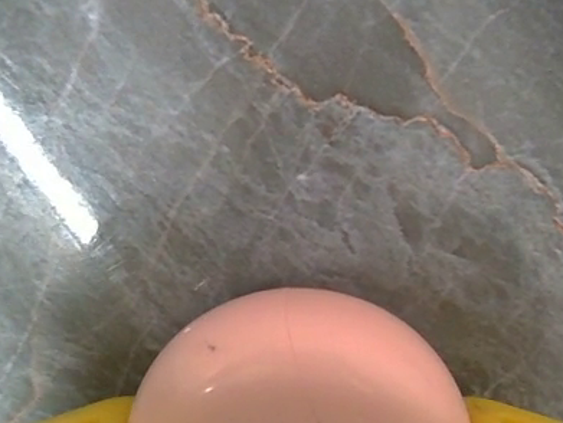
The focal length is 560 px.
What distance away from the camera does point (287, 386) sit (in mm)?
71

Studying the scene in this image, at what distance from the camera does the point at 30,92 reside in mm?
81

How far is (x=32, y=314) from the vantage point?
3.55 inches

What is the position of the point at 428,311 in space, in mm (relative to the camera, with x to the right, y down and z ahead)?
(23, 16, 87)

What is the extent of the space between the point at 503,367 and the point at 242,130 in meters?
0.06

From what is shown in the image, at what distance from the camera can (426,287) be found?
0.282 feet

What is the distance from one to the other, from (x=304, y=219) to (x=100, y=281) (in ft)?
0.11

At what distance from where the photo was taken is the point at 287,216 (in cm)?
8.4

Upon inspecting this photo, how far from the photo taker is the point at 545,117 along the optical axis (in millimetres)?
78

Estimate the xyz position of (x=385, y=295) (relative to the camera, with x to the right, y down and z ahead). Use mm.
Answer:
(16, 13, 87)

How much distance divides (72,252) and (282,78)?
0.136ft

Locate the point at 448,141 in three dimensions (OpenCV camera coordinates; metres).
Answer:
(0.024, -0.010, 0.080)

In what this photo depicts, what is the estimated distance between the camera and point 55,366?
9.2 cm

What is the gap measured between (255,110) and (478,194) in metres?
0.04

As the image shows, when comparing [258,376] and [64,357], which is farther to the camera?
[64,357]

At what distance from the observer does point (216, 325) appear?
76 mm

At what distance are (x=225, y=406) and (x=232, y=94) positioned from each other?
42mm

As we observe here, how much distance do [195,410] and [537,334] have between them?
54mm

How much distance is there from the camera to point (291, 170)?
0.08m
